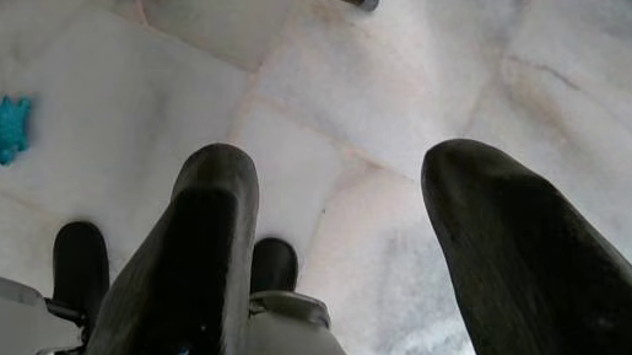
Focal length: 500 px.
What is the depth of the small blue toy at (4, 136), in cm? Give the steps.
Real size ≈ 9.1 cm
Edge pixels: (4, 96), (4, 165)
Size in the image = 165 - 96 = 69 px
Distance = focal length * real size / size in the image = 500 * 9.1 / 69 = 65.9 cm
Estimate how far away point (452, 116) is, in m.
0.645
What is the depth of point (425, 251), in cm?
62.4
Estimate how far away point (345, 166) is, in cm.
64.1
